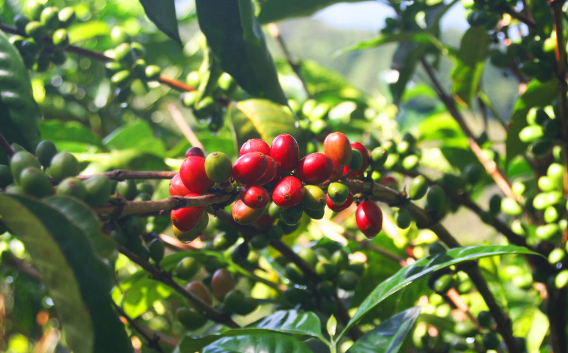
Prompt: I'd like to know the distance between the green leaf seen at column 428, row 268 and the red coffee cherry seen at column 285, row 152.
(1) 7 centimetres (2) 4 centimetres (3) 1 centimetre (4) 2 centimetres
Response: 1

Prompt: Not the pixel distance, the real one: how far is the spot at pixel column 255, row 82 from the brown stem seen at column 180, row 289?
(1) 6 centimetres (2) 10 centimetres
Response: 2

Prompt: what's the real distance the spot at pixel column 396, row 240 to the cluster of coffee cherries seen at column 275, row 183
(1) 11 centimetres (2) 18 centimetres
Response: 2

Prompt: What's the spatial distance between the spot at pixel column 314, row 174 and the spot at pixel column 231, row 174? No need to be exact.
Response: 3 centimetres

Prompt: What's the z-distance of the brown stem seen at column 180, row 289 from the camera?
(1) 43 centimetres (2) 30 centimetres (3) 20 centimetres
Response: 2

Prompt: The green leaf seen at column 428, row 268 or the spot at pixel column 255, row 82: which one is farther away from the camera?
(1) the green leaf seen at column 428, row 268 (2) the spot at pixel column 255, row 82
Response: 2

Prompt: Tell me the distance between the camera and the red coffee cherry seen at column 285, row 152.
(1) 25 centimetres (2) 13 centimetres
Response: 1

